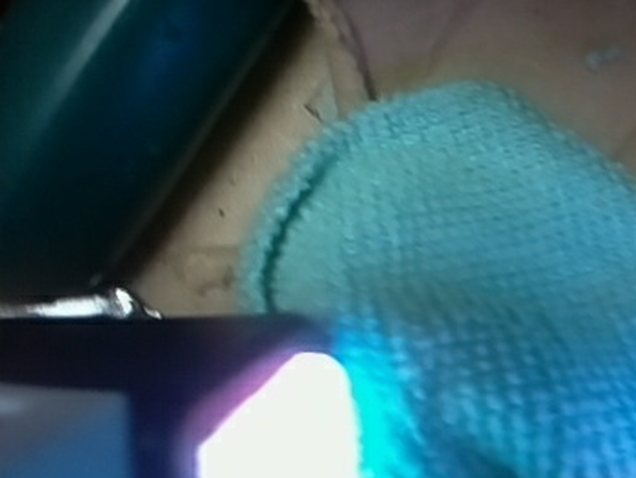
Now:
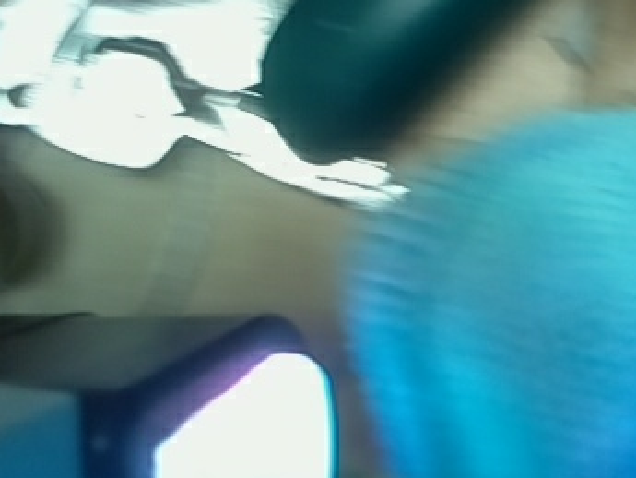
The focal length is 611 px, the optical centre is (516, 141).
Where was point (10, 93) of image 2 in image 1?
out of view
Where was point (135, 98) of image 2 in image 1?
out of view
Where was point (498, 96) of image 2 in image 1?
[243, 193]
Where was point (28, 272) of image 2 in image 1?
out of view
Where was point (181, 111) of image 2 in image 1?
out of view
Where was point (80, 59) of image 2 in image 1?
out of view
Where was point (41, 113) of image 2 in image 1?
out of view
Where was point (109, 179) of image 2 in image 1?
out of view
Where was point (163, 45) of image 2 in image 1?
out of view
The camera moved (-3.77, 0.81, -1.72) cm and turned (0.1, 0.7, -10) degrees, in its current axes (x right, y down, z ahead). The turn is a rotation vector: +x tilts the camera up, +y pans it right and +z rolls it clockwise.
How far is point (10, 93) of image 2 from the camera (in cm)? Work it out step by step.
Same point in image 1: out of view, so can't triangulate
Depth by eye ≈ 8.5 cm
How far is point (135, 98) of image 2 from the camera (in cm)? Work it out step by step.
Same point in image 1: out of view, so can't triangulate
Depth by eye ≈ 8.9 cm
